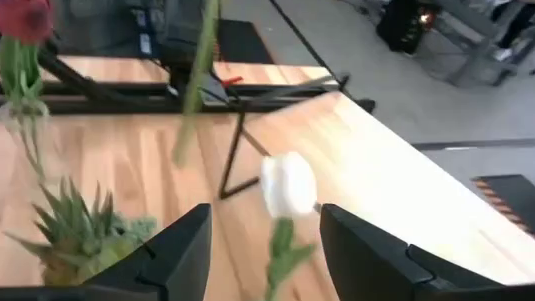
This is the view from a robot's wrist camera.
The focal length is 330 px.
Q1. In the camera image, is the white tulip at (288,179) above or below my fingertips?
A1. above

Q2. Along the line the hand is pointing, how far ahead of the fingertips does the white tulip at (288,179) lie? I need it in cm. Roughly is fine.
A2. around 9 cm

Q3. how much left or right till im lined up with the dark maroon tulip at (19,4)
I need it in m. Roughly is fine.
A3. left 0.15 m

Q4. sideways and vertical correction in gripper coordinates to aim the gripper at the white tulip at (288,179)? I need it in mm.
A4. right 17 mm and down 23 mm

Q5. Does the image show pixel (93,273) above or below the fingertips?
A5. below

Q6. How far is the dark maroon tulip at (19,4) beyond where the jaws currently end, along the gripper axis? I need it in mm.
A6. around 124 mm

